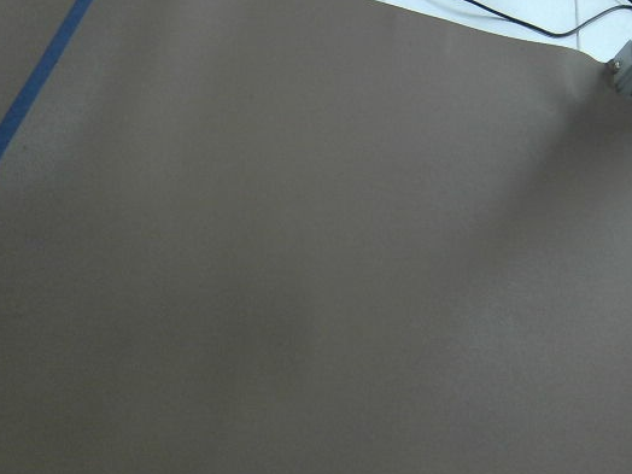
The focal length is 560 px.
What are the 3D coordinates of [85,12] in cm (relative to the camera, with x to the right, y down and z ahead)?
(-14.6, -14.2, 35.9)

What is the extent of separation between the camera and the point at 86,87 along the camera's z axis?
1.093 ft

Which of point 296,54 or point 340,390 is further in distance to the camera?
point 296,54

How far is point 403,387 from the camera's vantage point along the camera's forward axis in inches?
11.10

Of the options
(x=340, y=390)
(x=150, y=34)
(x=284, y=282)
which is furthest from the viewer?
(x=150, y=34)

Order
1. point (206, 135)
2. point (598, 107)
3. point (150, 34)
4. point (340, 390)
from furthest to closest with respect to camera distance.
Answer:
point (598, 107), point (150, 34), point (206, 135), point (340, 390)

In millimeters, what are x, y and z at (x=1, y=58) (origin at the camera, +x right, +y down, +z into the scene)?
(-184, -105, 333)

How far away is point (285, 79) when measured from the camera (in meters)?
0.360

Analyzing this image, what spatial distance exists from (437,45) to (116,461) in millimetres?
328

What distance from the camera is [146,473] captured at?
0.813ft

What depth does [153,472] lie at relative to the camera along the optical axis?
0.249 metres

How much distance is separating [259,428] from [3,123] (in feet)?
0.711

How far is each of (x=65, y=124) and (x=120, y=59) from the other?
0.056 m

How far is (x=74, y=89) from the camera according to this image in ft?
1.087

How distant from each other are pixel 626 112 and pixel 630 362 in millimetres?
189

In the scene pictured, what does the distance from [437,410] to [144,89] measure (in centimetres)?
24.7

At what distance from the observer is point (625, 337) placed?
12.39 inches

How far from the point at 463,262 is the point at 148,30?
244 mm

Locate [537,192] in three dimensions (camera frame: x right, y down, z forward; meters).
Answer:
(0.141, -0.028, 0.352)

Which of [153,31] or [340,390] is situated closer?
[340,390]

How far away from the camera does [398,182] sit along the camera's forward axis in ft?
1.110

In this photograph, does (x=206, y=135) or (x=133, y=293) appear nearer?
(x=133, y=293)

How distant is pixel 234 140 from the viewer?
33.3cm
